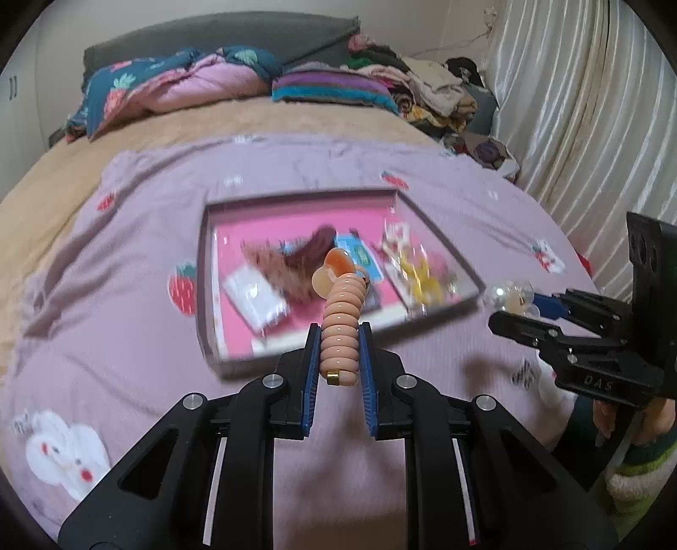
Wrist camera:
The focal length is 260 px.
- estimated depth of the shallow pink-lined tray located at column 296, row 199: 14.3 inches
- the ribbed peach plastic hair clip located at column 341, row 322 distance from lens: 4.5 inches
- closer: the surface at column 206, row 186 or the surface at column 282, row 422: the surface at column 282, row 422
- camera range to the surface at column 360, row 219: 15.4 inches
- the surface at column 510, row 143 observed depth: 56.1 inches
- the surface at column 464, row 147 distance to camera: 55.4 inches
